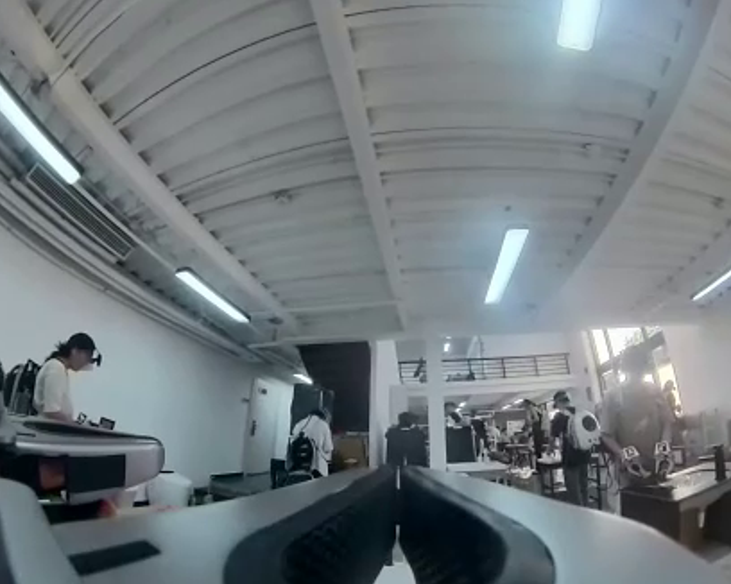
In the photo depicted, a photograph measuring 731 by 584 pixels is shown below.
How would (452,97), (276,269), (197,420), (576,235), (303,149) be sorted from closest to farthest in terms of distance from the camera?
(452,97) → (303,149) → (576,235) → (276,269) → (197,420)

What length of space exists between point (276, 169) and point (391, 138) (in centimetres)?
82.1

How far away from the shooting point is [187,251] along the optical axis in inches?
104.11

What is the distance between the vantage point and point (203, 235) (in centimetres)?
235.9

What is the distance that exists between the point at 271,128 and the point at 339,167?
0.51 metres

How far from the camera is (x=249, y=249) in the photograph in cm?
265.3

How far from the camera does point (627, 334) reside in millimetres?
4914

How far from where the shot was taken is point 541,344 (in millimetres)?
7079

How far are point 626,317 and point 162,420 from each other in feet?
22.71

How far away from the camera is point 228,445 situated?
13.083 ft

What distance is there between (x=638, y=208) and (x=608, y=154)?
0.78 metres

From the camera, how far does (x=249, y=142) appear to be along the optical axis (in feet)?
5.52

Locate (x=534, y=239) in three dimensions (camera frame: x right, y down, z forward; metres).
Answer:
(1.556, -0.541, 2.232)

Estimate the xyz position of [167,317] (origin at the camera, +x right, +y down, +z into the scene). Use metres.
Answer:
(-2.582, 0.259, 3.175)

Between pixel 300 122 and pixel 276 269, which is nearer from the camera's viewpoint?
pixel 300 122

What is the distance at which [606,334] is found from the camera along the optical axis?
5643mm

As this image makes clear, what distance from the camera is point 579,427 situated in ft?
6.93

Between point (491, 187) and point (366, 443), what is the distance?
3314 millimetres

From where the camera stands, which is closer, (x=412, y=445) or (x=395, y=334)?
(x=412, y=445)

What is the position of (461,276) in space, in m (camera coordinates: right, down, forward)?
(1.045, -0.185, 2.855)

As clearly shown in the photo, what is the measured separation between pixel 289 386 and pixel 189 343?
2780 millimetres

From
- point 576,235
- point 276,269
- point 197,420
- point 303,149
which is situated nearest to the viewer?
point 303,149

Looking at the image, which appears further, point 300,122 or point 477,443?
point 477,443
